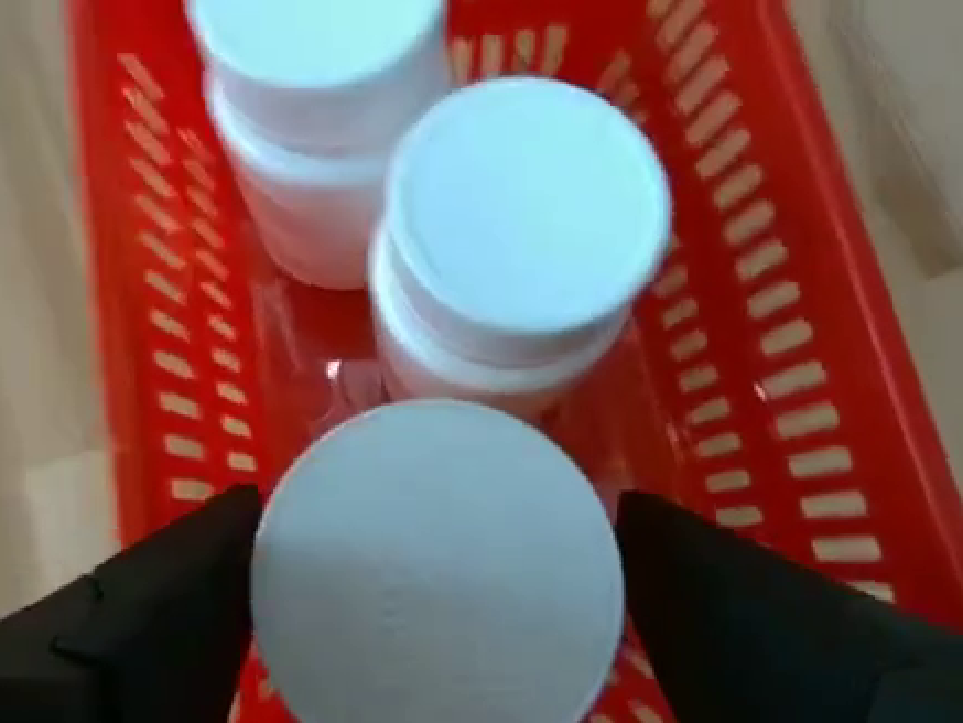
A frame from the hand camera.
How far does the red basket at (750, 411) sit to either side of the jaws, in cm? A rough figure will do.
It's 6 cm right.
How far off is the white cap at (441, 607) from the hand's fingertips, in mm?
Roughly 31 mm.
